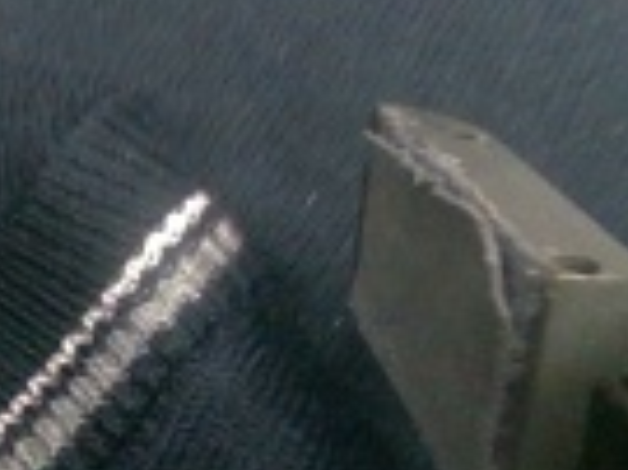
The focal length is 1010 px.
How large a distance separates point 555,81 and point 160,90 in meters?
0.049

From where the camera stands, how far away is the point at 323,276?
105 millimetres

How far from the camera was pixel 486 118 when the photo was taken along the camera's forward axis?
0.420 feet

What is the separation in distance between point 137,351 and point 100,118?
2.9 cm

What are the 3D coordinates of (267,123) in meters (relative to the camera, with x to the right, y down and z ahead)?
(-0.006, -0.014, 0.127)

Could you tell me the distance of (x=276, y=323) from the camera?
102 millimetres

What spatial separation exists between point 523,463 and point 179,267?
0.117 ft

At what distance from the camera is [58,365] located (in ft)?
0.304

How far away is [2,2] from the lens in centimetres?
12.7

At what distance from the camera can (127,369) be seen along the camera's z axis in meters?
0.093

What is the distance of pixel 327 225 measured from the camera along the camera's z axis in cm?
11.3

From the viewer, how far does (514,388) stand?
0.076 metres

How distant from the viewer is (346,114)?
128mm

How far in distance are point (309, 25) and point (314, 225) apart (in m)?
0.032

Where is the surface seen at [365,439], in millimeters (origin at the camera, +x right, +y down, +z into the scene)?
(4, 19, 100)

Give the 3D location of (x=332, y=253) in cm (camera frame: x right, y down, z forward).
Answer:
(0.1, 0.2, 10.7)
